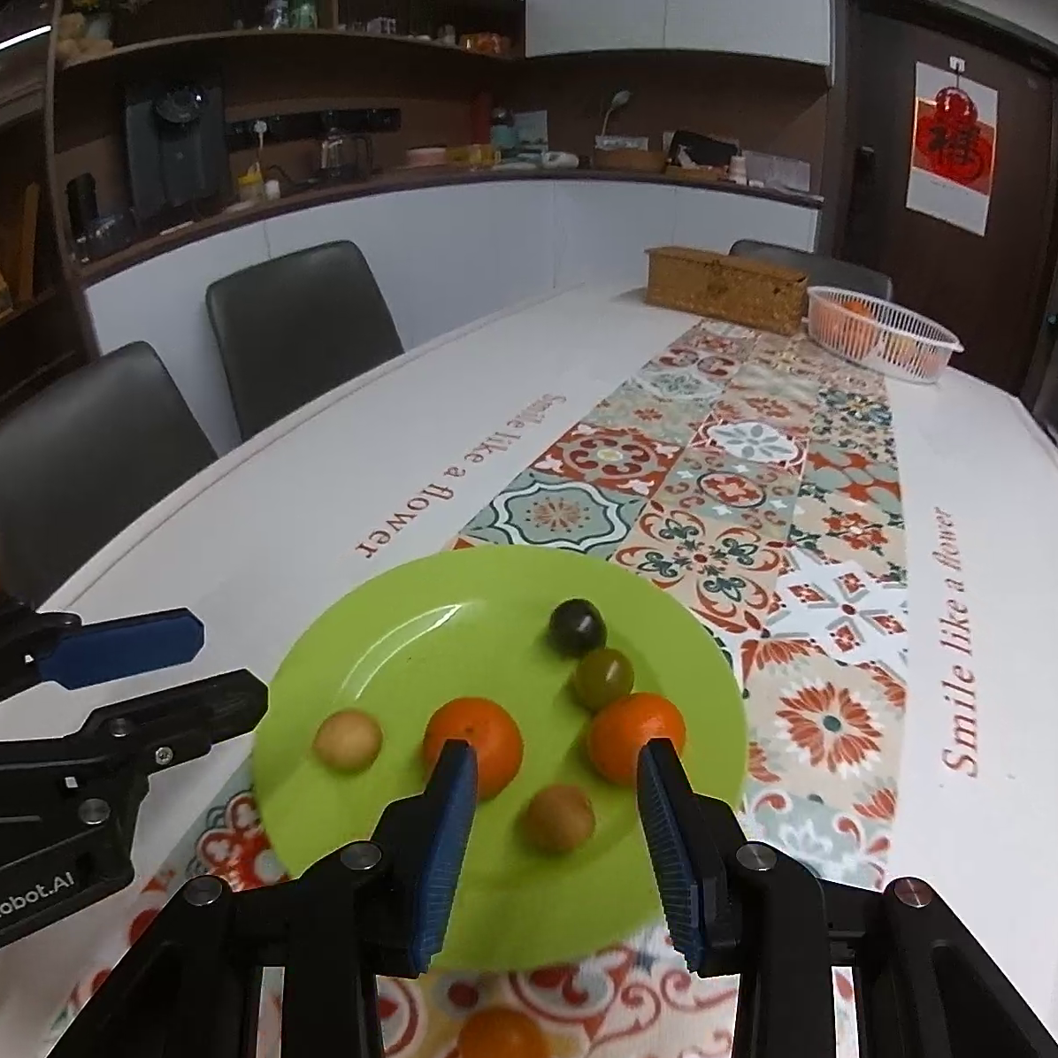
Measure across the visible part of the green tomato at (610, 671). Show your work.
Actual size ≈ 2.8 cm
Endpoints: (574, 692), (630, 661)
Size in the image = √((630 − 574)² + (692 − 661)²) = 64 px
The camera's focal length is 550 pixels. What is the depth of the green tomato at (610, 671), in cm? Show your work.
Distance = focal length × actual size / size in the image = 550 × 2.8 / 64 = 24.1 cm
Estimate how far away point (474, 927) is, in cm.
16.8
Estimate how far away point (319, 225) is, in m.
0.858
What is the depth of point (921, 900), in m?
0.060
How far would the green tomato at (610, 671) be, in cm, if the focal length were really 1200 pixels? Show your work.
Distance = focal length × actual size / size in the image = 1200 × 2.8 / 64 = 52.5 cm
